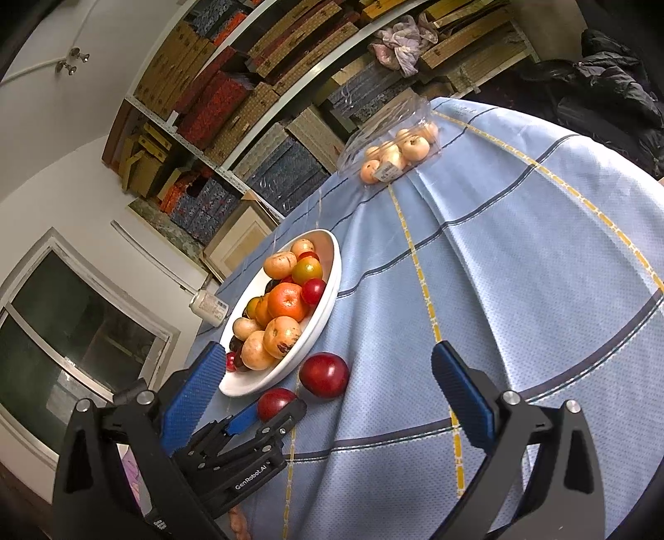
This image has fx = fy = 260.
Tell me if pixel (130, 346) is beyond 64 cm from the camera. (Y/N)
Y.
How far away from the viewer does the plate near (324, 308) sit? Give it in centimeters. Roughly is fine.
It's 24 cm away.
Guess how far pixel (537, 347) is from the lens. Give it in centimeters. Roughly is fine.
Somewhere near 11 cm.
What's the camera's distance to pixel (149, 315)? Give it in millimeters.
I'd say 1286 mm.
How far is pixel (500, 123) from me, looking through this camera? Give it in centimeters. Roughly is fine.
About 23 cm from the camera.
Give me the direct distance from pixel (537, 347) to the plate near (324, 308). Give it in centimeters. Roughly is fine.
roughly 18 cm
